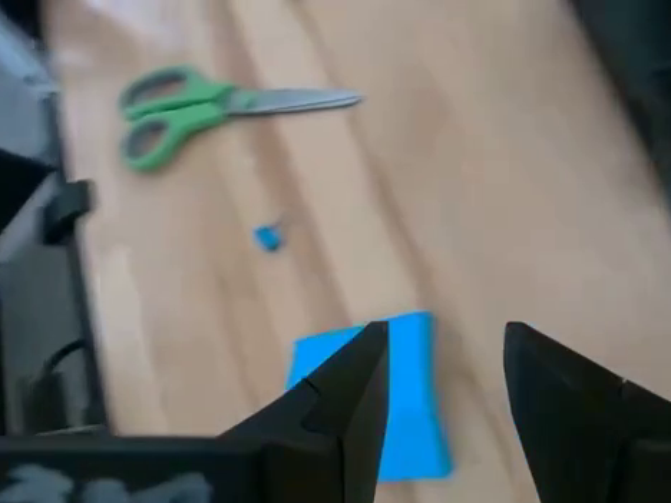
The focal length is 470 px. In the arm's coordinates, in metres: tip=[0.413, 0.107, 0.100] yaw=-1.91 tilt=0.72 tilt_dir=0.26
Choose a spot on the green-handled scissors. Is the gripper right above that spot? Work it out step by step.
Green-handled scissors: pixel (174, 102)
Going straight down, the gripper lands at: (531, 350)
Offset right in the image ≈ -0.220 m
Offset up in the image ≈ 0.166 m
Image right, in the arm's axes = (cos(yaw), sin(yaw)) = (cos(-1.91), sin(-1.91)) = (-0.333, -0.943)
Image up, in the arm's axes = (-sin(yaw), cos(yaw)) = (0.943, -0.333)
Move = offset right * image right + offset up * image up = -0.220 * (-0.333, -0.943) + 0.166 * (0.943, -0.333) = (0.230, 0.152) m
Goal = tip + move = (0.413, 0.107) + (0.230, 0.152) = (0.643, 0.259) m
Distance to move = sqrt(0.230^2 + 0.152^2) = 0.276 m
Lined up (within 0.02 m)? 0.276 >= 0.02, so no
